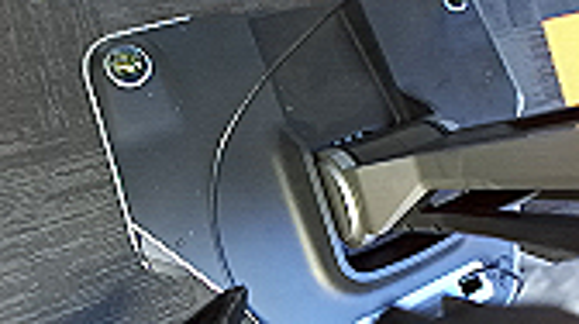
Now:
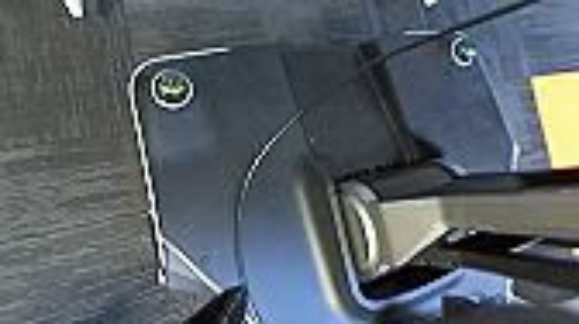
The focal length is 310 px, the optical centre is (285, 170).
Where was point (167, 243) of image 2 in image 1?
[138, 228]
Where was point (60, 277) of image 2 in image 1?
[58, 268]
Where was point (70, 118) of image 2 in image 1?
[48, 110]
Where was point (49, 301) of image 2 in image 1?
[51, 292]
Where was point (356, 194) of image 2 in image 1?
[333, 161]
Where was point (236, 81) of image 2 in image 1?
[199, 51]
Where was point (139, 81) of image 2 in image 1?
[94, 60]
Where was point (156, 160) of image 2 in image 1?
[119, 144]
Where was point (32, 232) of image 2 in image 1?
[24, 227]
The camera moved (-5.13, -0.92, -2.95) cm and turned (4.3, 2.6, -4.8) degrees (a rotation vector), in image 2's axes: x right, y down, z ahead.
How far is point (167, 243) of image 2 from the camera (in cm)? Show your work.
In image 1: (138, 228)
Lens distortion: small
Without the rotation = (138, 228) rotated by (-4.3, -2.6, 4.8) degrees = (112, 240)
Shift in x = 112 - 167 = -55 px
Pixels from centre = 112 - 285 = -173 px
Depth = (focal length × move right - pixels from centre × move ahead) / shift = (310 × (-5.13) - (-173) × (-2.95)) / (-55) = (-1590.3 - 510.35) / (-55) = -2100.65 / (-55) = 38.2 cm
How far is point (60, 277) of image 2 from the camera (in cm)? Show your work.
In image 1: (58, 268)
Lens distortion: small
Without the rotation = (58, 268) rotated by (-4.3, -2.6, 4.8) degrees = (20, 277)
Shift in x = 20 - 60 = -40 px
Pixels from centre = 20 - 285 = -265 px
Depth = (focal length × move right - pixels from centre × move ahead) / shift = (310 × (-5.13) - (-265) × (-2.95)) / (-40) = (-1590.3 - 781.75) / (-40) = -2372.05 / (-40) = 59.3 cm
